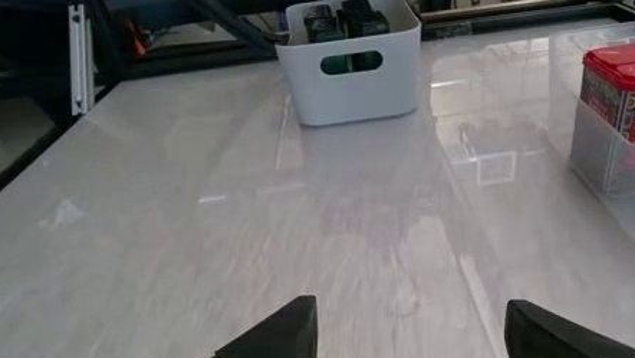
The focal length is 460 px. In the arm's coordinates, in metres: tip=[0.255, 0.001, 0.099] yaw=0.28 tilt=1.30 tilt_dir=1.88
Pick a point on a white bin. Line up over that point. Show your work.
White bin: at (354, 97)
Where the gripper would land: below the picture
Error right in the picture ≈ -0.036 m
Error up in the picture ≈ 0.384 m
Picture right, in the arm's axes = (cos(yaw), sin(yaw)) = (cos(0.28), sin(0.28)) = (0.961, 0.276)
Picture up, in the arm's axes = (-sin(yaw), cos(yaw)) = (-0.276, 0.961)
Move = error right × picture right + error up × picture up = -0.036 × (0.961, 0.276) + 0.384 × (-0.276, 0.961) = (-0.141, 0.359) m
Goal = tip + move = (0.255, 0.001) + (-0.141, 0.359) = (0.114, 0.360) m
Length of the move = √((-0.141)² + 0.359²) = 0.386 m
Lined up to begin with (within 0.02 m)? 0.386 ≥ 0.02, so no
